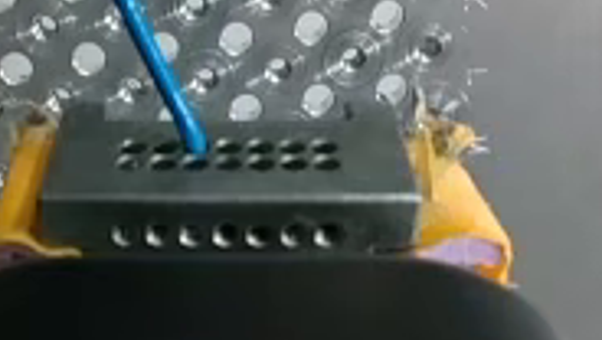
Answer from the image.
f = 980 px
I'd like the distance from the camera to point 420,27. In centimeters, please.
Roughly 26.7 cm.
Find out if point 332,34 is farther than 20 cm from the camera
Yes.
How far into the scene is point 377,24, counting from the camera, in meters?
Somewhere near 0.267 m.
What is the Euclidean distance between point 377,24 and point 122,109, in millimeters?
Looks like 73 mm.
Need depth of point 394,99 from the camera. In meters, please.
Depth: 0.274 m.
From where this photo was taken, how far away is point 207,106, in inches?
Approximately 10.6 in.
